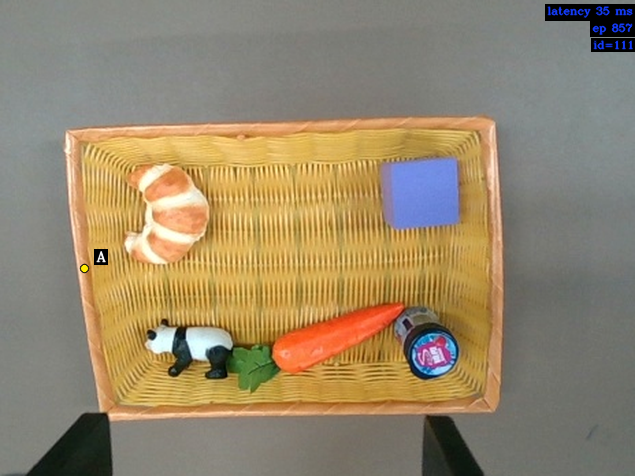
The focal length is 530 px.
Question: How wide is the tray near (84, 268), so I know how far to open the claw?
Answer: I'd estimate 0.278 meters.

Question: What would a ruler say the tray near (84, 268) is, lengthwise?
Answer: 0.399 meters end to end.

